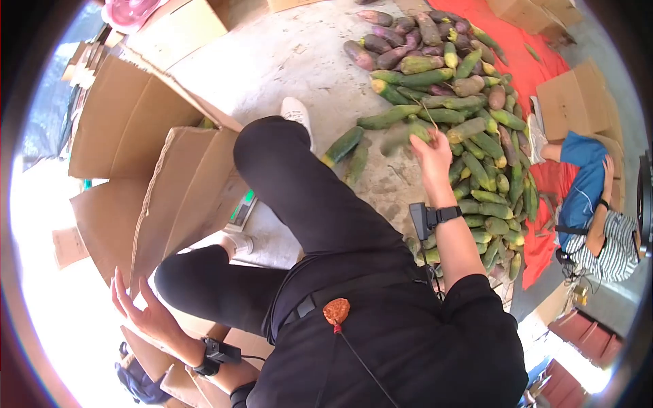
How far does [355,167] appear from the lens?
674mm

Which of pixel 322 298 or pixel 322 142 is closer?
pixel 322 298

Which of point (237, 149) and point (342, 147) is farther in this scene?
point (342, 147)

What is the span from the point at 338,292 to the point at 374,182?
50.5 centimetres

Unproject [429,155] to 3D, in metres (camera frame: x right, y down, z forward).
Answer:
(0.181, -0.095, 0.372)

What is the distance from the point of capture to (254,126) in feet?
1.017

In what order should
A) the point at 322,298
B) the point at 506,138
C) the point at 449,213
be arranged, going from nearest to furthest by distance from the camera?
the point at 322,298 → the point at 449,213 → the point at 506,138

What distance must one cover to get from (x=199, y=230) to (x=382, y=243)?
439 mm

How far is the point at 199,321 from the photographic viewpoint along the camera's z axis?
46.7 centimetres

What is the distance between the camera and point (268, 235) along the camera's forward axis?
76.4cm

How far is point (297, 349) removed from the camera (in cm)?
20.3

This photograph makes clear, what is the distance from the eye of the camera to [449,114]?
588mm

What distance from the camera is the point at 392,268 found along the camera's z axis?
348 millimetres

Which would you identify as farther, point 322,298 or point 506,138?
point 506,138

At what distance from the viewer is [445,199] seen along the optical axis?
0.350 m

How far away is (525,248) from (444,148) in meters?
0.955

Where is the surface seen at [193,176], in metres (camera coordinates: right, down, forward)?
(-0.242, -0.046, 0.292)

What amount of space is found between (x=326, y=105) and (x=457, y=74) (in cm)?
51.1

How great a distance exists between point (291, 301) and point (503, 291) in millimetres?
1153

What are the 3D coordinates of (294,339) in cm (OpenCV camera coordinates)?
(-5.5, 17.7, 22.7)

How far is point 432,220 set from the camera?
1.146ft

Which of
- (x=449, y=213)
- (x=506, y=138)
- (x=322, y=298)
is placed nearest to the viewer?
(x=322, y=298)

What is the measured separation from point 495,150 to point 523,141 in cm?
29.6
